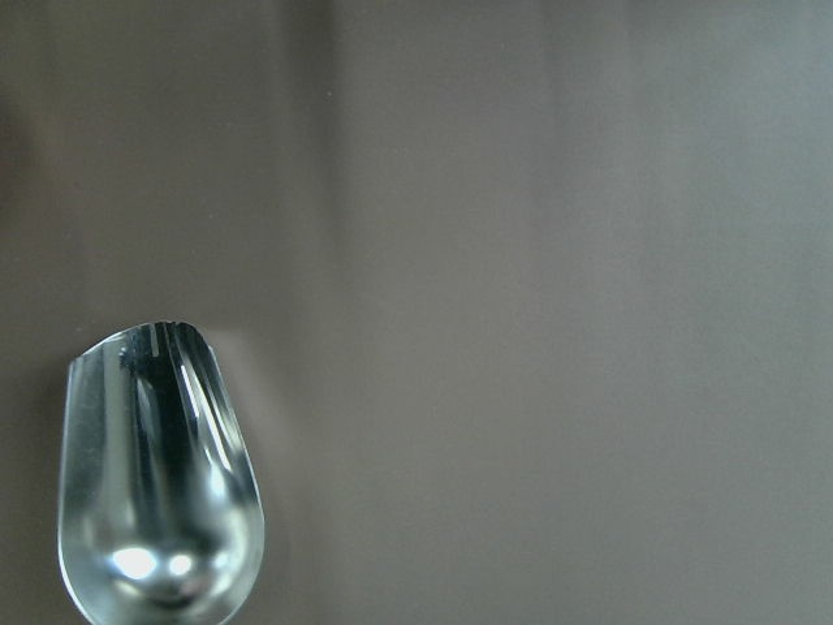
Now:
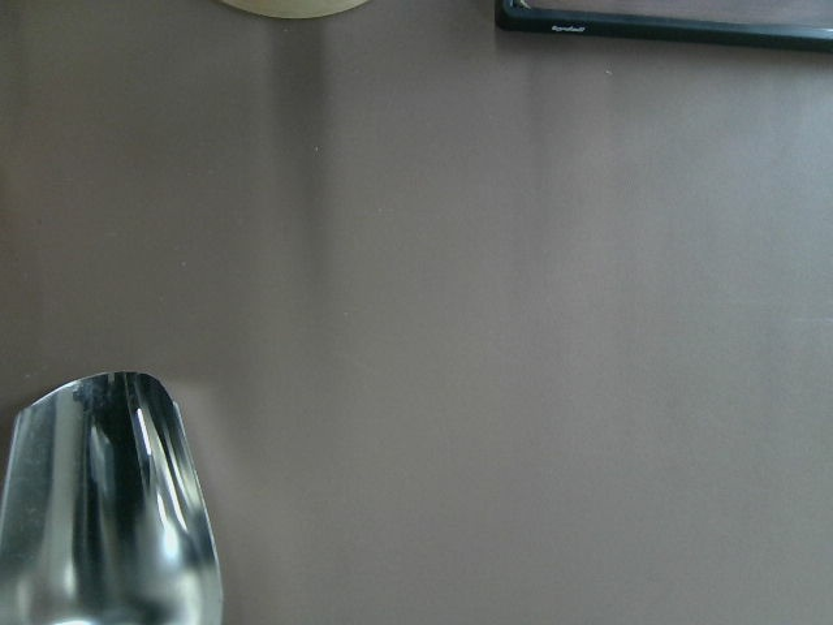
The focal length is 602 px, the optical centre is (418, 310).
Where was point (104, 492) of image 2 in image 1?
[152, 435]
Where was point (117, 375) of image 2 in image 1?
[158, 325]
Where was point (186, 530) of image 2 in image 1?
[230, 469]
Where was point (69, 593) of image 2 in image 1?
[129, 524]
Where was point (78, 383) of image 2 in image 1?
[124, 334]
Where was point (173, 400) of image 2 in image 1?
[210, 347]
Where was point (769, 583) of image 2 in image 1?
[812, 509]
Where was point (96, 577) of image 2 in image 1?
[152, 511]
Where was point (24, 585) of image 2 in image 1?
[88, 517]
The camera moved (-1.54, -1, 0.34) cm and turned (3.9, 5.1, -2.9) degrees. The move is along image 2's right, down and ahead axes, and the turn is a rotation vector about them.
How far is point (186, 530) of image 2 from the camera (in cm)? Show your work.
In image 1: (230, 469)
Lens distortion: small
Without the rotation = (230, 469) rotated by (-3.9, -5.1, 2.9) degrees = (155, 508)
Disparity in x = 155 − 186 = -31 px
Pixels from centre = 155 − 418 = -263 px
Depth = (focal length × move right − pixels from centre × move ahead) / disparity = (602 × (-1.54) − (-263) × 0.34) / (-31) = (-927.08 − (-89.42)) / (-31) = -837.66 / (-31) = 27.0 cm
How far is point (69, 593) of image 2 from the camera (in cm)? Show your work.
In image 1: (129, 524)
Lens distortion: small
Without the rotation = (129, 524) rotated by (-3.9, -5.1, 2.9) degrees = (38, 566)
Disparity in x = 38 − 69 = -31 px
Pixels from centre = 38 − 418 = -380 px
Depth = (focal length × move right − pixels from centre × move ahead) / disparity = (602 × (-1.54) − (-380) × 0.34) / (-31) = (-927.08 − (-129.2)) / (-31) = -797.88 / (-31) = 25.7 cm
